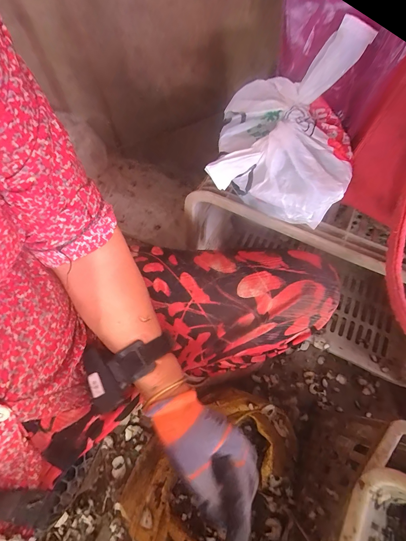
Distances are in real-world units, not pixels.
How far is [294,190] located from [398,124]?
0.323 ft

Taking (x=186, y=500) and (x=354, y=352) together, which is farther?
(x=354, y=352)

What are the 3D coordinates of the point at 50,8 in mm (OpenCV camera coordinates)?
(-328, -565, 590)

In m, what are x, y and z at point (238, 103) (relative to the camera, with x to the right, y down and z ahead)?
(0.043, -0.203, 0.331)

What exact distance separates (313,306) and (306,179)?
14.0cm

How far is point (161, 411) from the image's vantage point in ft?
0.886

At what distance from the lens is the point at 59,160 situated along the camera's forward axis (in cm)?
22.2

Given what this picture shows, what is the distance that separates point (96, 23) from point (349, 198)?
2.192 feet

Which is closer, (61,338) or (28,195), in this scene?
(28,195)

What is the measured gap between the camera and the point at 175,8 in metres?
0.487

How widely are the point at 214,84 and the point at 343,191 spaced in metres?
0.393

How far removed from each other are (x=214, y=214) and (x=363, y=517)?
48.8 cm

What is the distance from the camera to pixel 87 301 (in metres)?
0.294

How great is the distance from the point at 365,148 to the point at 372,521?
0.417m

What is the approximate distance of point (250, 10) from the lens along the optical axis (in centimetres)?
43.1

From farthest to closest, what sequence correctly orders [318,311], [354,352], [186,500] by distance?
[354,352] → [186,500] → [318,311]

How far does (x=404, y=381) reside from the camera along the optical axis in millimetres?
572

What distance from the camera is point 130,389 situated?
0.325 m

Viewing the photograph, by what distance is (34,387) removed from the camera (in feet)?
0.815

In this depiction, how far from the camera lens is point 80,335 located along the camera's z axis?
0.308 metres

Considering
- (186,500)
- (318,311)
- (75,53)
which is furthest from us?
(75,53)

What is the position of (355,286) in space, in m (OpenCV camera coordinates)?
(0.390, 0.040, 0.702)

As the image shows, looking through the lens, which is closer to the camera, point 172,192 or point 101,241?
point 101,241
